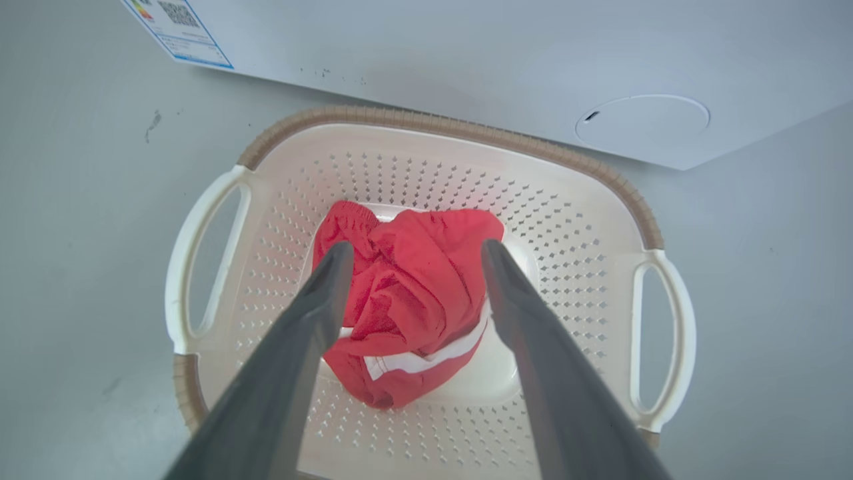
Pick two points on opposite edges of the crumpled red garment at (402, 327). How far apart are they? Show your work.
True size ≈ 17.8 cm
Edge pixels: (398, 407), (410, 209)
Size in the image = √((410 − 398)² + (407 − 209)²) = 198 px
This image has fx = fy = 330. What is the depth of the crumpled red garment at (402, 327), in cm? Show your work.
Depth = focal length × true size ÷ size in the image = 330 × 17.8 ÷ 198 = 29.7 cm
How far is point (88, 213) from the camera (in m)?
0.346
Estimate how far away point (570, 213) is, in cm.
27.6
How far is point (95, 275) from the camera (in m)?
0.334
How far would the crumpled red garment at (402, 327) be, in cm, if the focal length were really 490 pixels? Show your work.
Depth = focal length × true size ÷ size in the image = 490 × 17.8 ÷ 198 = 44.1 cm
